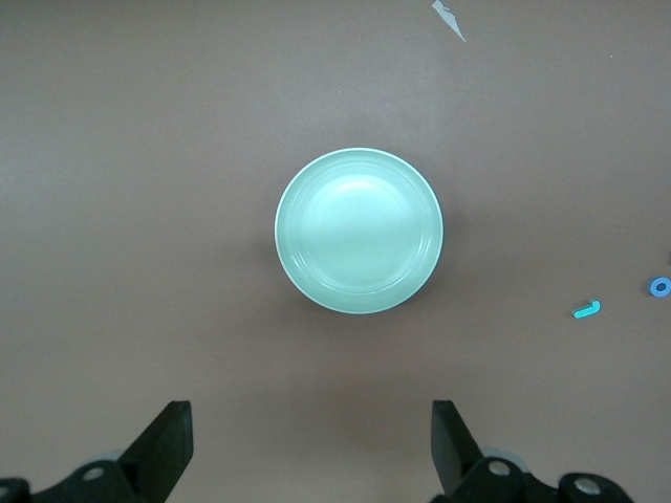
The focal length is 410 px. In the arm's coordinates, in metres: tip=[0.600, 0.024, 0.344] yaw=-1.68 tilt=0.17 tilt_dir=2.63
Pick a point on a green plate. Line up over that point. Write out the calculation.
Green plate: at (360, 232)
Where the gripper would land: (349, 237)
Offset right in the picture ~ 0.013 m
Offset up in the picture ~ 0.007 m
Picture right, in the arm's axes = (cos(yaw), sin(yaw)) = (cos(-1.68), sin(-1.68)) = (-0.109, -0.994)
Picture up, in the arm's axes = (-sin(yaw), cos(yaw)) = (0.994, -0.109)
Move = offset right * picture right + offset up * picture up = 0.013 * (-0.109, -0.994) + 0.007 * (0.994, -0.109) = (0.006, -0.014) m
Goal = tip + move = (0.600, 0.024) + (0.006, -0.014) = (0.606, 0.010) m
Length of the move = sqrt(0.006**2 + (-0.014)**2) = 0.015 m
Lined up already (within 0.02 m)? 0.015 < 0.02, so yes
